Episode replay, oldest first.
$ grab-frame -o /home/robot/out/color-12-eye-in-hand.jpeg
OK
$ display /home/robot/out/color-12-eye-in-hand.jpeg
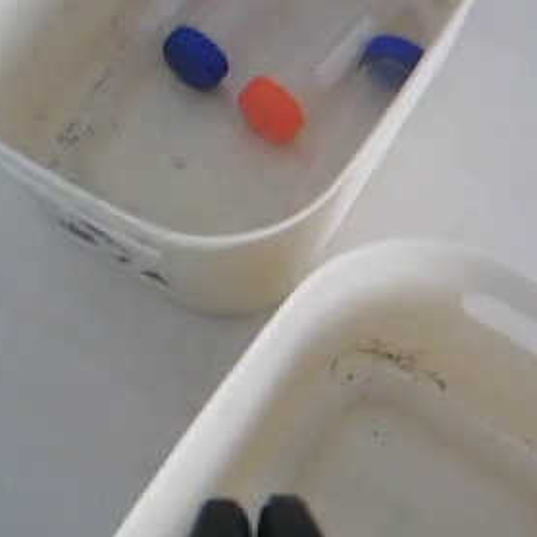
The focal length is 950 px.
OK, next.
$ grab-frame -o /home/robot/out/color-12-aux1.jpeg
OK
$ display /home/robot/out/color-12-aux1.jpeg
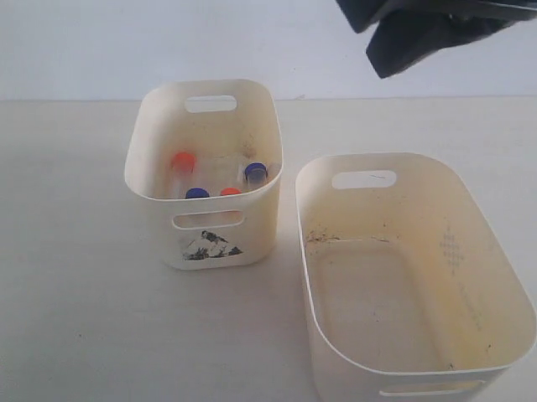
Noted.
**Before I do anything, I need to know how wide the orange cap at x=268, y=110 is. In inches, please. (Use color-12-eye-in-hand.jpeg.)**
1.4

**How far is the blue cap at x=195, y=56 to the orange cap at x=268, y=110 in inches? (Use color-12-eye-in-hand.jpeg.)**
1.9

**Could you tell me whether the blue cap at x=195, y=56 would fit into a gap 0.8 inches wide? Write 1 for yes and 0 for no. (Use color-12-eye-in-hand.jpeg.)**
0

